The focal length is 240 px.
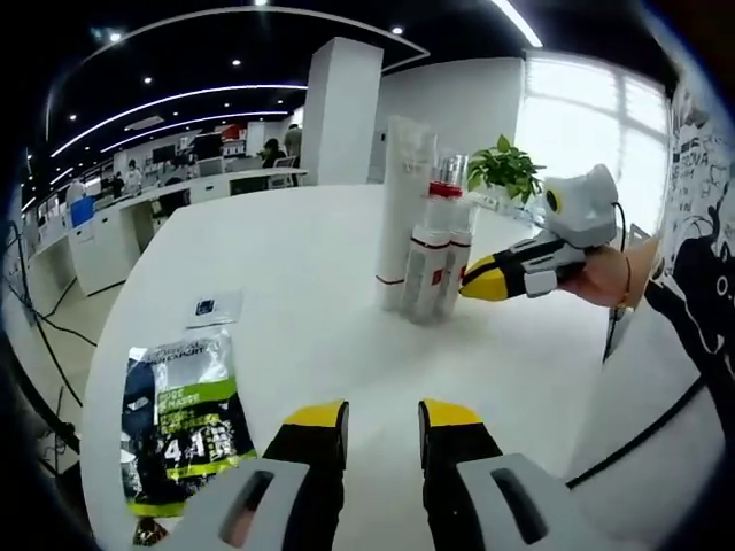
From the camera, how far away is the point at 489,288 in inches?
8.51

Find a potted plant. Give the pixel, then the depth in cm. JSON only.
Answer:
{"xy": [503, 172], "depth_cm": 91.2}

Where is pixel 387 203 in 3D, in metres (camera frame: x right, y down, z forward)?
(0.008, -0.077, 0.206)

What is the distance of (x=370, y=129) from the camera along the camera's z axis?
2.434 m

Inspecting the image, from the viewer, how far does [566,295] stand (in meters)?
0.330

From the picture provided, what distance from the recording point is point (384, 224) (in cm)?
21.7

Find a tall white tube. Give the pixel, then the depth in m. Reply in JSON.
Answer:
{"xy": [405, 172], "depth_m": 0.187}

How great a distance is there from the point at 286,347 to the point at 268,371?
30 mm

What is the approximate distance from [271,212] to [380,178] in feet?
9.965

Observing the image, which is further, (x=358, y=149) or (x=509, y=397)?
(x=358, y=149)

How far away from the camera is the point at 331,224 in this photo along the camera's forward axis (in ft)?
1.610

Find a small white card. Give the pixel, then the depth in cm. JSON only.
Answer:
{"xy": [213, 308], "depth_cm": 21.6}

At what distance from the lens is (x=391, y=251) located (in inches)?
8.88

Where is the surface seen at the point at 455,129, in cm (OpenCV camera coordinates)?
(88.6, -187.0, 225.7)

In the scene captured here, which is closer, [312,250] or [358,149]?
[312,250]

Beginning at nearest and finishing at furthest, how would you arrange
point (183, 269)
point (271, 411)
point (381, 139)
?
point (271, 411), point (183, 269), point (381, 139)

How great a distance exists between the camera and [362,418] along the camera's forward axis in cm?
14.2

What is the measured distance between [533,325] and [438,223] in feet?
0.582

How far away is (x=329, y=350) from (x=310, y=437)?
12.0 centimetres

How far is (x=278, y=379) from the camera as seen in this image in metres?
0.159

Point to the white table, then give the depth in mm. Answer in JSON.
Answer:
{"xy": [287, 264], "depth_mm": 315}
